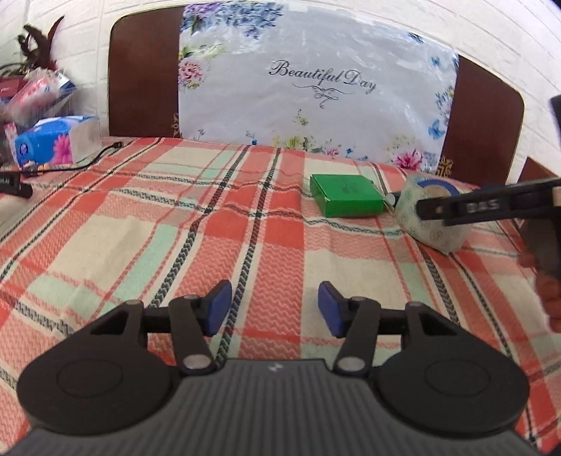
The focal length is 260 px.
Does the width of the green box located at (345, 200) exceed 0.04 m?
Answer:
Yep.
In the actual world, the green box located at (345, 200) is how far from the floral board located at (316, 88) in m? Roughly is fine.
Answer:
Around 0.24 m.
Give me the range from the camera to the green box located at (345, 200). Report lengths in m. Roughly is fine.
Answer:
Approximately 0.23 m.
